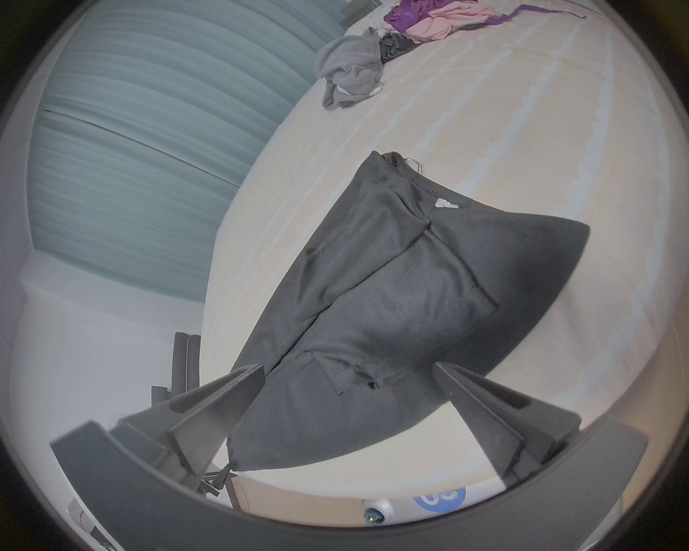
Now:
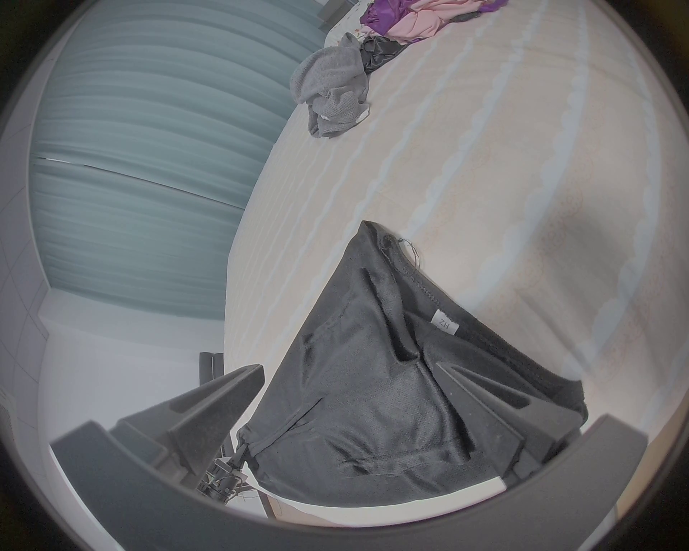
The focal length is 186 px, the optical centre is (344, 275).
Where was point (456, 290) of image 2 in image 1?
[453, 184]
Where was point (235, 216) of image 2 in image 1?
[230, 192]
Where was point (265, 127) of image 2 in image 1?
[272, 110]
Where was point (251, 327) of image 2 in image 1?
[239, 282]
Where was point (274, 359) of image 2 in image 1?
[262, 301]
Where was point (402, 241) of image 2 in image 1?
[407, 159]
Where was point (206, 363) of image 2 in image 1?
[181, 345]
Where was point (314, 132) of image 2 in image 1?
[328, 105]
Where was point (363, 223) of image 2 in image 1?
[373, 152]
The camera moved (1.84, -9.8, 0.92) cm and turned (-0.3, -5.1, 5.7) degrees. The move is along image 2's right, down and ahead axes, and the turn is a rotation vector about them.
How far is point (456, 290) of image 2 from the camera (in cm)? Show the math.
In image 1: (453, 184)
Lens distortion: too large to triangulate
Depth ≈ 11.8 cm
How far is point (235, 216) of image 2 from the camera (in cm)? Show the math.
In image 1: (230, 192)
Lens distortion: too large to triangulate
Depth ≈ 141.9 cm
